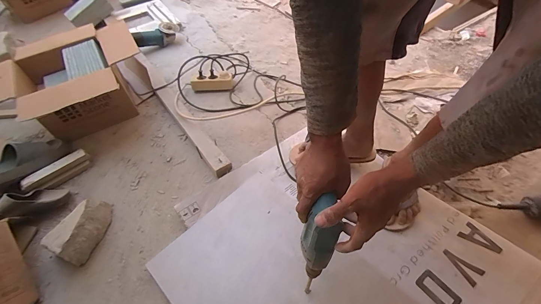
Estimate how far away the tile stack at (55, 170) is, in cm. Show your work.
Opposite edges: (22, 191), (89, 155)
Actual size ≈ 23.2 cm
Apparent size = sqrt((89 - 22)^2 + (191 - 155)^2) = 76 px
Focal length ≈ 280 px
Distance from the camera = focal length * actual size / apparent size = 280 * 23.2 / 76 = 85.5 cm
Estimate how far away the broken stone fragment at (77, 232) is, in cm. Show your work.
Opposite edges: (103, 201), (62, 259)
Actual size ≈ 18.4 cm
Apparent size = sqrt((103 - 62)^2 + (259 - 201)^2) = 71 px
Distance from the camera = focal length * actual size / apparent size = 280 * 18.4 / 71 = 72.6 cm
